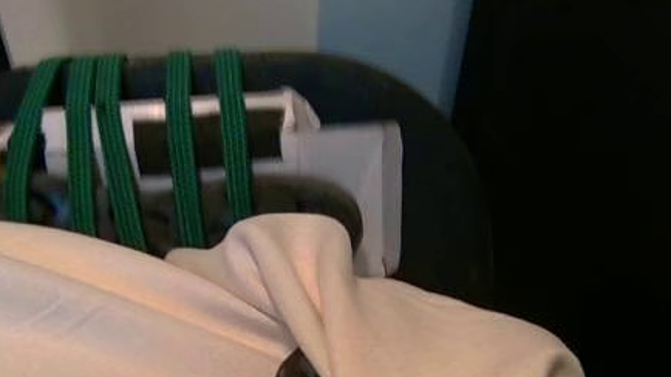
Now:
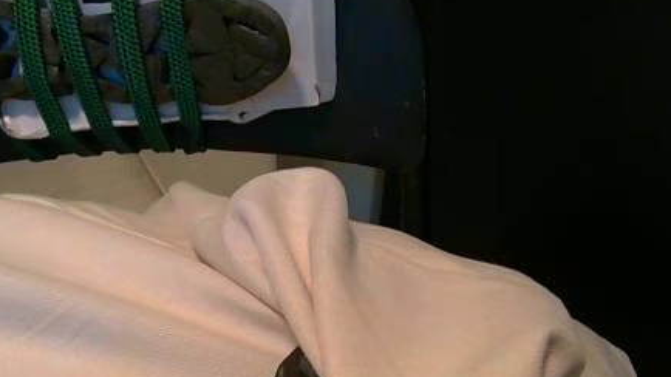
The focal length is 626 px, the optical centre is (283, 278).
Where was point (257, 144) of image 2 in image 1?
hidden
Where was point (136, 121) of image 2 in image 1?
hidden
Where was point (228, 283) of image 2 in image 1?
moved
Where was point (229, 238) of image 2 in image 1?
moved
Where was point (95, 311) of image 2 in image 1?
moved
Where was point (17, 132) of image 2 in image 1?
hidden
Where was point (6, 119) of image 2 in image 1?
hidden
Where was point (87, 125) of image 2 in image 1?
hidden
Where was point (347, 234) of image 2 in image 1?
moved
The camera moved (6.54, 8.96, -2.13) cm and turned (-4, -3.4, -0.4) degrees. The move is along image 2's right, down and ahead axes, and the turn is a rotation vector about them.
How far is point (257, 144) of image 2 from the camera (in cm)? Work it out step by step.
Same point in image 1: hidden, so can't triangulate
Depth by eye ≈ 44.1 cm
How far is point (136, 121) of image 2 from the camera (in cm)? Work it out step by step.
Same point in image 1: hidden, so can't triangulate
Depth by eye ≈ 42.0 cm
